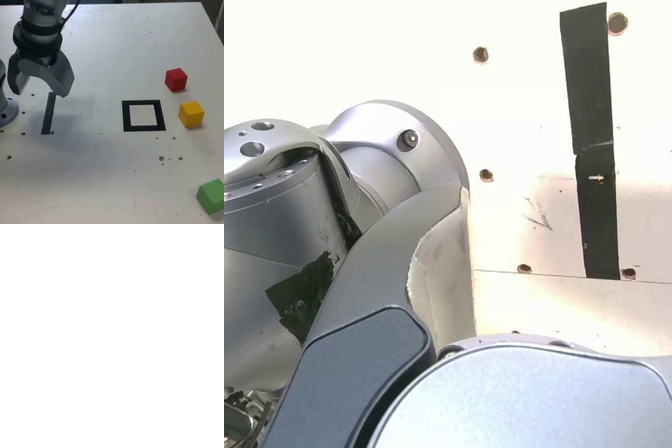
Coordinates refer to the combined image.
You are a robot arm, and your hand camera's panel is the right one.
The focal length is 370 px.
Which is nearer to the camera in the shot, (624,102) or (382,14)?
(624,102)

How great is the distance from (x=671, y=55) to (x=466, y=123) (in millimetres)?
103

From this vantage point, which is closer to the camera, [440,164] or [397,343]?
[397,343]

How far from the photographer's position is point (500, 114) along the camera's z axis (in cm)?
19.5

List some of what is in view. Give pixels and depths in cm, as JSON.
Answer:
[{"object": "strip", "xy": [594, 149], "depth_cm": 18.4}]

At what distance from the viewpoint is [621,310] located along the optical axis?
0.228 m

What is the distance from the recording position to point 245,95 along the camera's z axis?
0.869 feet

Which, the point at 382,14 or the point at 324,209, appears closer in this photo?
the point at 324,209

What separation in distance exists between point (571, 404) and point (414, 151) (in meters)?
0.178

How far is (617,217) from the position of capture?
19.7cm

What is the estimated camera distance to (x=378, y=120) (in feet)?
0.703

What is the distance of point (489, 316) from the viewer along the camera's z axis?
28.2 centimetres

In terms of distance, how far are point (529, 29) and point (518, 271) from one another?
5.78 inches

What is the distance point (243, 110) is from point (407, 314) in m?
0.266

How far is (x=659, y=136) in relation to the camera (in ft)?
0.551

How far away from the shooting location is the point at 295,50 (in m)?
0.228

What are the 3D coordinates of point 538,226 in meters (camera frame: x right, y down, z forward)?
(0.055, 0.001, 0.221)

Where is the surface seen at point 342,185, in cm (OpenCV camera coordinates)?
(-4.6, -1.6, 16.1)
